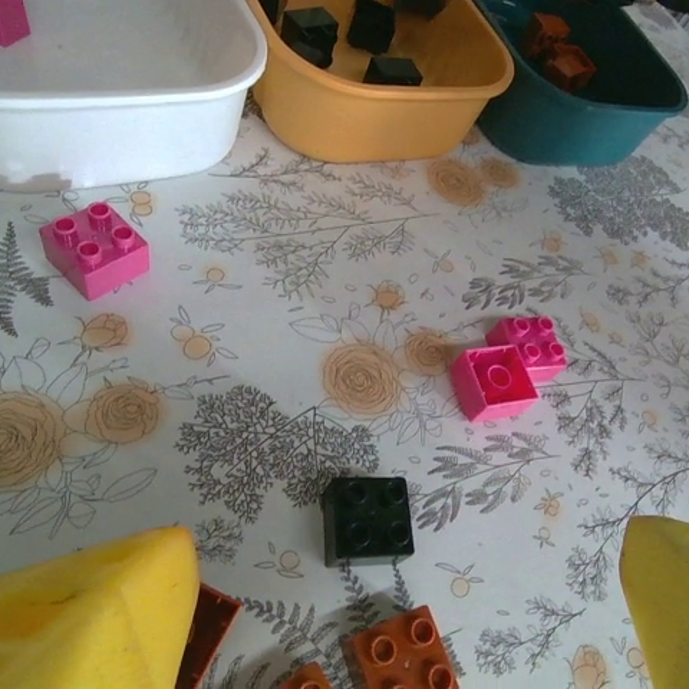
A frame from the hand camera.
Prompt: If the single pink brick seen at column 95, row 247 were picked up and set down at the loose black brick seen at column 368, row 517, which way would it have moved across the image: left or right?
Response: Right.

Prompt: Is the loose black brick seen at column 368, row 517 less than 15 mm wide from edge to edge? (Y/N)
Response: N.

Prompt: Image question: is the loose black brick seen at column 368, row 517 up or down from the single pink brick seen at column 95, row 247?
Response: Down.

